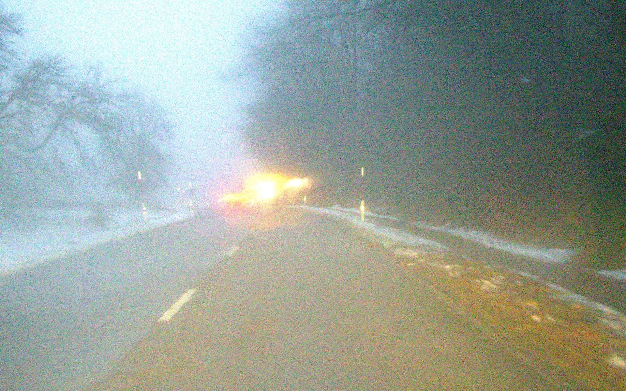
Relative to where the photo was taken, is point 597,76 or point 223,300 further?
point 597,76

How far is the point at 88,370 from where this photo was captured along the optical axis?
375 inches

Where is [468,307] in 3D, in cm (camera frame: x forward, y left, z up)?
(1446, -203, -149)

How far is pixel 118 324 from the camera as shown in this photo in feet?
42.1

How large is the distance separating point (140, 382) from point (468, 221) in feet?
121

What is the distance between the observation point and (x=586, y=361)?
9.86 m

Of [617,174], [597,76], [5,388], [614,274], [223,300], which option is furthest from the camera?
[597,76]

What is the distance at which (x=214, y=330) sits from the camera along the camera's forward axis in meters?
11.8

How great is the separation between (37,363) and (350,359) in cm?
279

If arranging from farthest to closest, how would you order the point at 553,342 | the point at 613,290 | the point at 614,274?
the point at 614,274
the point at 613,290
the point at 553,342

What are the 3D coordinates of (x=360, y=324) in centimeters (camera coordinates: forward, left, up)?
(1270, -56, -150)

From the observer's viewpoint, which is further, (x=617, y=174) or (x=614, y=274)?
(x=617, y=174)

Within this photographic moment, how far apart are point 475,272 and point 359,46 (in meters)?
11.0

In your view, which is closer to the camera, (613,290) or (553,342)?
(553,342)

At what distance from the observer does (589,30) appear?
82.9 feet

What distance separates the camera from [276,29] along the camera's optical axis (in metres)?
38.7

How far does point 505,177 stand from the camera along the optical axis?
35.2 m

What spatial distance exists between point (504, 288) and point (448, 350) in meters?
5.17

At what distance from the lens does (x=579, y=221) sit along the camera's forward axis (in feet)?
87.8

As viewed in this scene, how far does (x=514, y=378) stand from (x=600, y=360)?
1.03m

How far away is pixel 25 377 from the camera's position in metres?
9.13

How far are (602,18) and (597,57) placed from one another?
3.53 ft

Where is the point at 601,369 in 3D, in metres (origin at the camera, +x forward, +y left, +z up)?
(9.30, -2.42, -1.48)
